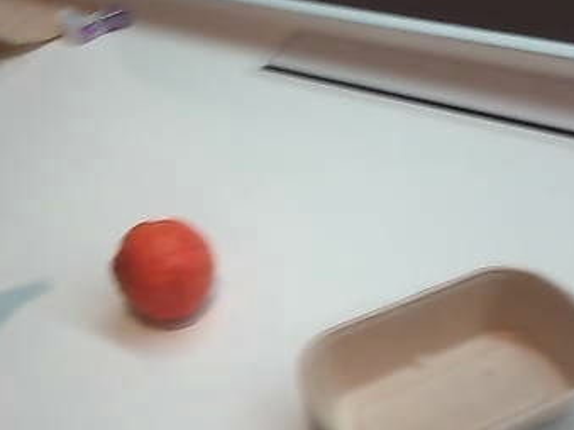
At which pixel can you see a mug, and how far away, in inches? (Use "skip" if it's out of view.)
skip
